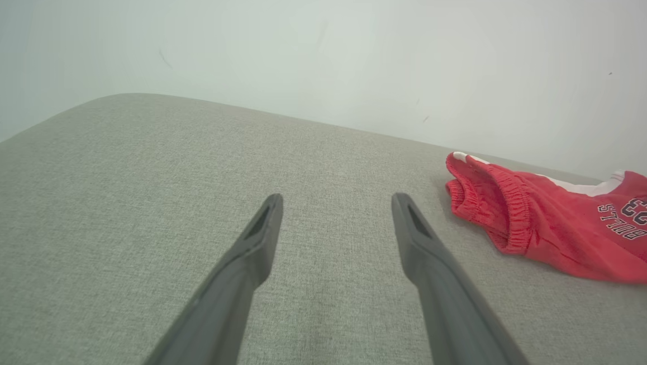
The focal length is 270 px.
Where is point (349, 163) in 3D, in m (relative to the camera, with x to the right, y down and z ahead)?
(0.034, -0.024, 0.341)

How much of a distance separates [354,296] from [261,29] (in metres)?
0.542

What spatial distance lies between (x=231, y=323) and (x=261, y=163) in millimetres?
255

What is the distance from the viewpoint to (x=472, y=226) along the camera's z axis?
0.279 m

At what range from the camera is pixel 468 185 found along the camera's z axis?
27.5 cm

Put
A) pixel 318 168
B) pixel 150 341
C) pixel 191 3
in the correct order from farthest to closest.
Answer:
pixel 191 3
pixel 318 168
pixel 150 341

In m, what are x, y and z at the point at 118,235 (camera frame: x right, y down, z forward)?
(-0.157, 0.040, 0.207)

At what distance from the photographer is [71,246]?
0.194m

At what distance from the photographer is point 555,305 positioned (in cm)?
21.8

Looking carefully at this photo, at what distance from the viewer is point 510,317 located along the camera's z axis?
0.204 meters

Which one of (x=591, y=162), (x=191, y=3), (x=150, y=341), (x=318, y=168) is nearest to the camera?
(x=150, y=341)

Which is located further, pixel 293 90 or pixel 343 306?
pixel 293 90

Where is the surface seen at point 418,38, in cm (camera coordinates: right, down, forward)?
(19.4, -29.4, 54.8)

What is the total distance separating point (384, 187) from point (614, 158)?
32.01 inches

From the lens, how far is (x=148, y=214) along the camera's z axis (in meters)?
0.226

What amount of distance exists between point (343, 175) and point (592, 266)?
0.259 meters

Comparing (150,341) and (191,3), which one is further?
(191,3)

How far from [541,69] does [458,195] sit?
52.0cm

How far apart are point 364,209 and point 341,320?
11.7 cm

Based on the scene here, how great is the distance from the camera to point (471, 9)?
20.40 inches

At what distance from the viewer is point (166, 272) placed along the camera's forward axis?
190mm

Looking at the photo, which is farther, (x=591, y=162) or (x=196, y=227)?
(x=591, y=162)

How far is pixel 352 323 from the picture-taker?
183 millimetres
